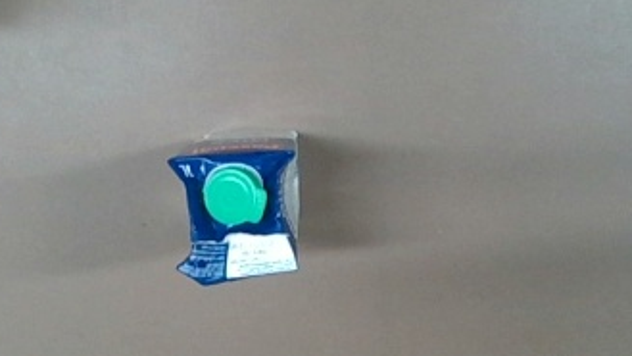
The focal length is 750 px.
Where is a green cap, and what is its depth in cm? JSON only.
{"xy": [233, 191], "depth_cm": 39.7}
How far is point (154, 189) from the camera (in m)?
0.60
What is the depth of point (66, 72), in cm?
58.9
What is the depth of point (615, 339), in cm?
62.3
